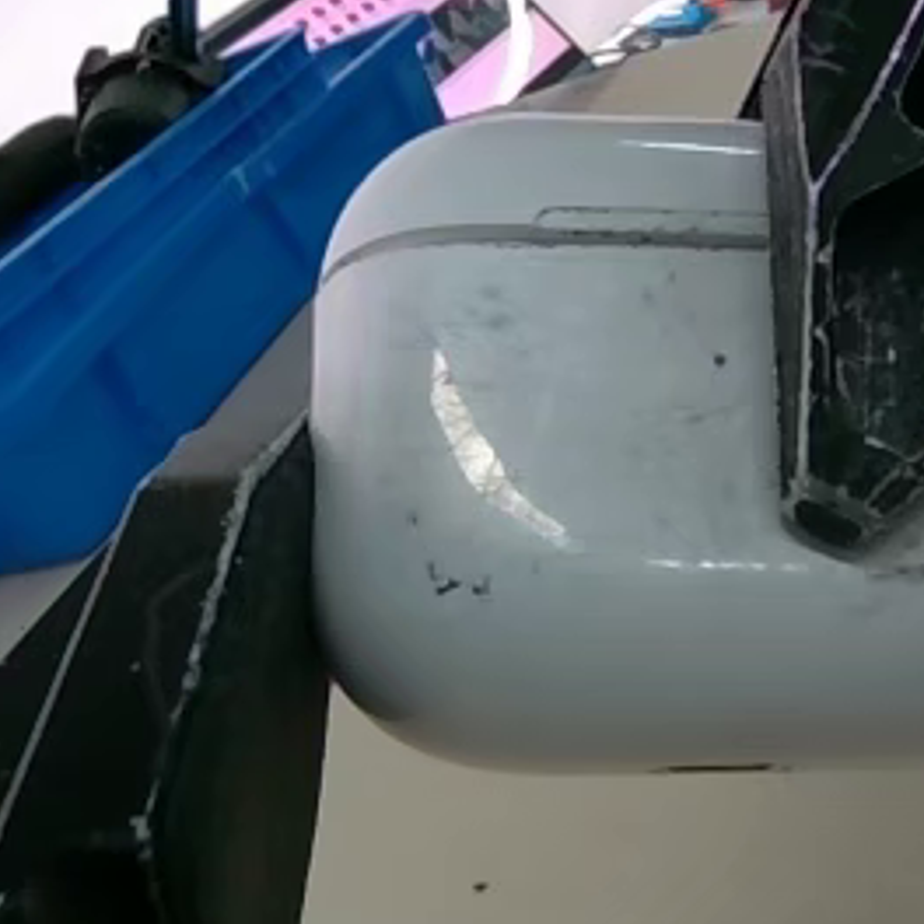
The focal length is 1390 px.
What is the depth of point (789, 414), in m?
0.081
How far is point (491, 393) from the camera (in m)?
0.084
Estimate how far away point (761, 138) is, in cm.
9.5
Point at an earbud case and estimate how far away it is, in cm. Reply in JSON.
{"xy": [551, 456], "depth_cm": 8.1}
